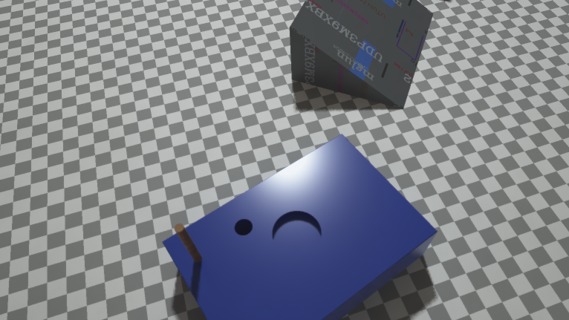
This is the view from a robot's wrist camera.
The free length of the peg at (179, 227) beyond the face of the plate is 4.3 centimetres.
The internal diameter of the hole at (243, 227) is 1.1 centimetres.
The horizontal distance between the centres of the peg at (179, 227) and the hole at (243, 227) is 3.2 centimetres.
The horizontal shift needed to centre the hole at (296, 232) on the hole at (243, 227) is 3.3 centimetres.
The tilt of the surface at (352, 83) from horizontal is 90°.
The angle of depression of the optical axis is 56°.
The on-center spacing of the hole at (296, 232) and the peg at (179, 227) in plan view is 6.0 centimetres.
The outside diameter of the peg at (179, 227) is 0.5 centimetres.
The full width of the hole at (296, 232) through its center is 3.0 centimetres.
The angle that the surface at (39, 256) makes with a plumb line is 90°.
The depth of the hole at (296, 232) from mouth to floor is 0.6 centimetres.
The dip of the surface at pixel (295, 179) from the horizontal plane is 0°.
